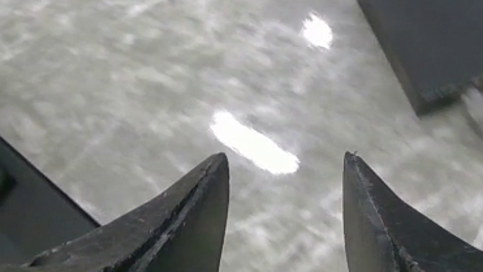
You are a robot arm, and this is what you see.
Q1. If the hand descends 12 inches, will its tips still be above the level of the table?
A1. no

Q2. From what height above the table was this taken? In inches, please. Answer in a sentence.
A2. The camera is at 10.7 inches.

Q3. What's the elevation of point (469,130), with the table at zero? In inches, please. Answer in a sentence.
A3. Its height is 0.0 inches.

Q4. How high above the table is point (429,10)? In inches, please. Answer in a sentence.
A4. It's 1.0 inches up.

